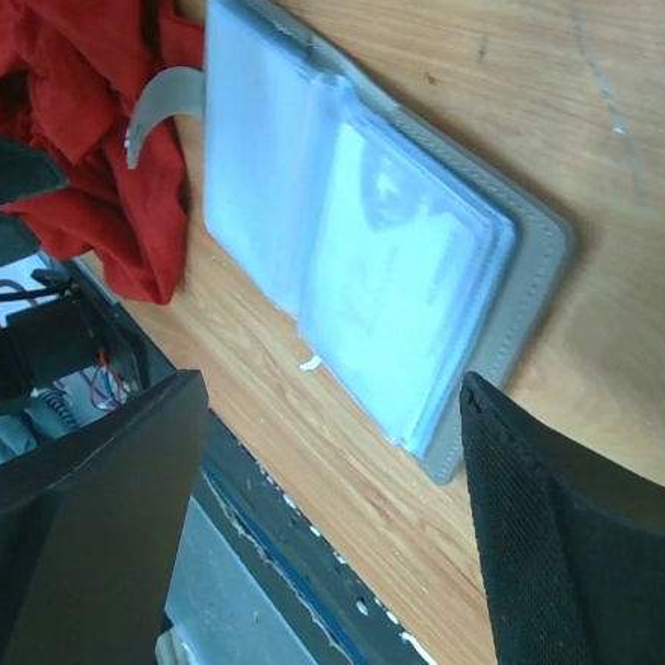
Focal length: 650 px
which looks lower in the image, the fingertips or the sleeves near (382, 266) The fingertips
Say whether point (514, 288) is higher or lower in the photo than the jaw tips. Higher
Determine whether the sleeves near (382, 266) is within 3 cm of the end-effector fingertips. No
